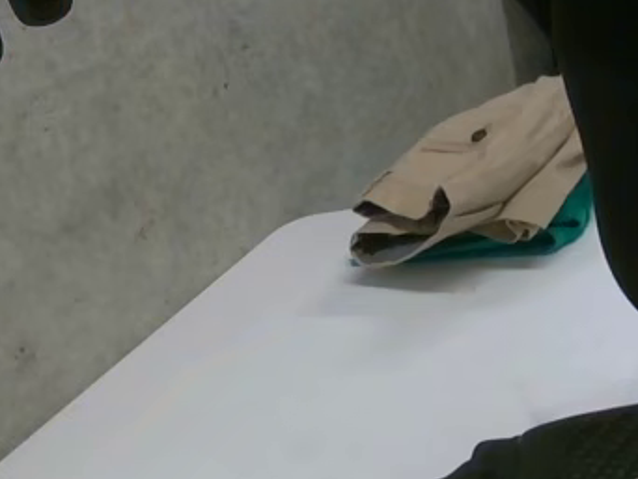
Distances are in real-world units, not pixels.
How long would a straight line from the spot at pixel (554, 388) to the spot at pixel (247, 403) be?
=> Just about 24.7cm.
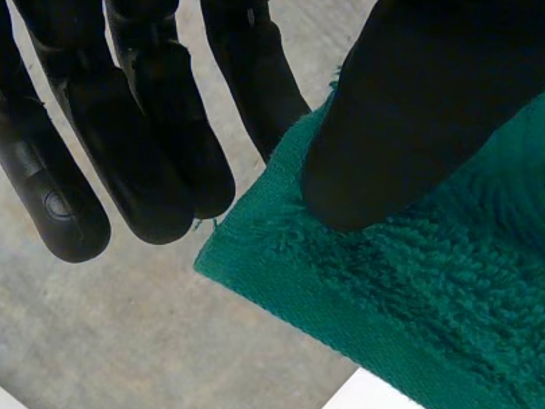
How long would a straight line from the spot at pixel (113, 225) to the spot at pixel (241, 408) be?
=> Just about 27.1cm.
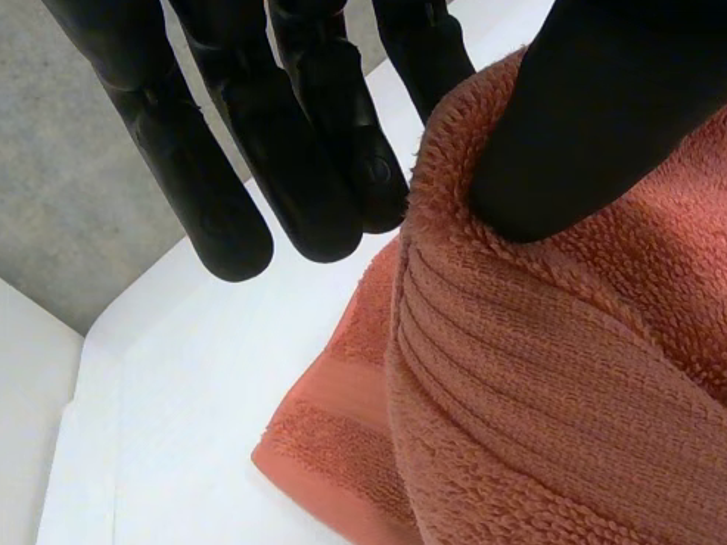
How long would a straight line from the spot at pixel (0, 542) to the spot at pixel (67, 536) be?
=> Just about 4.5cm.
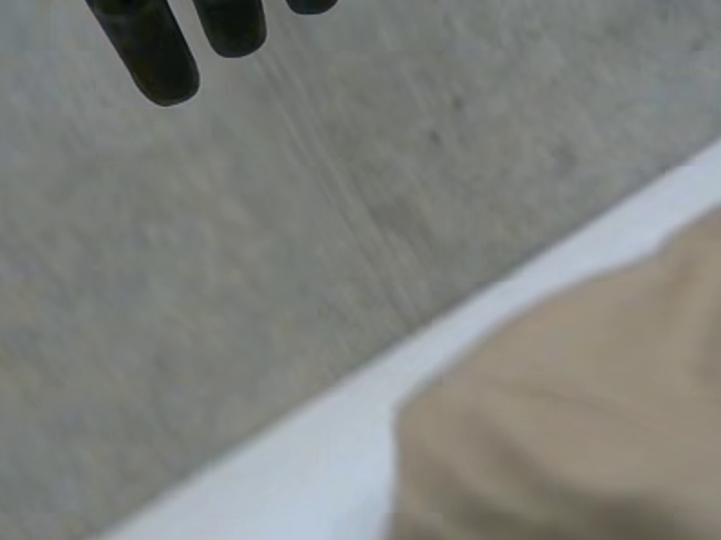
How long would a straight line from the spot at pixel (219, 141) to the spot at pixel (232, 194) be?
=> Just about 4.5cm.
